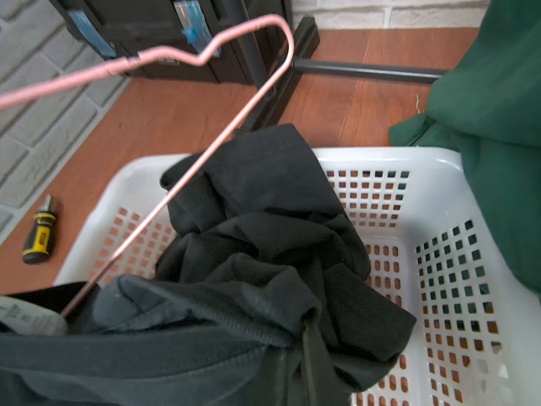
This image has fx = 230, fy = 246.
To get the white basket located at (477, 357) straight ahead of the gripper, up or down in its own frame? down
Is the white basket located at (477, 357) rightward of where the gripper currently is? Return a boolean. true
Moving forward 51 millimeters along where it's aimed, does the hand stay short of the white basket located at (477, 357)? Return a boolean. false
